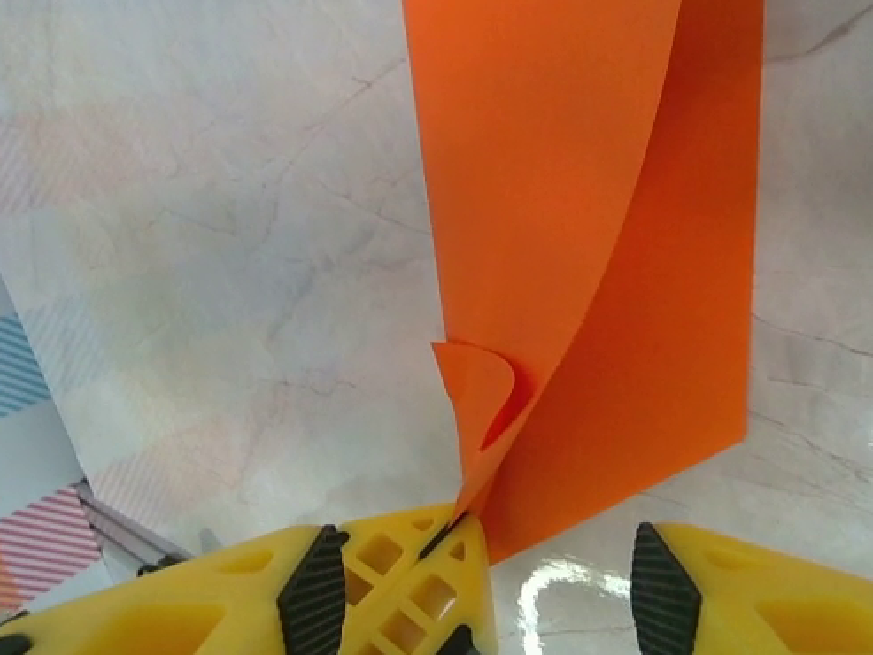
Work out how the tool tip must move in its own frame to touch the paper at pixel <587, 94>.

Right by 23 millimeters; up by 45 millimeters; forward by 90 millimeters

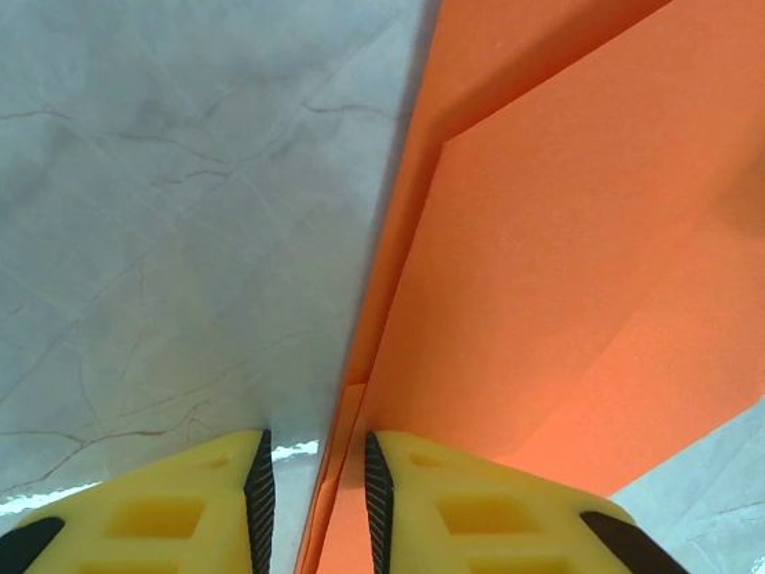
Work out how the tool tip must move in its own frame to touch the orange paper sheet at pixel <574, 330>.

Right by 44 millimeters; up by 19 millimeters; forward by 10 millimeters

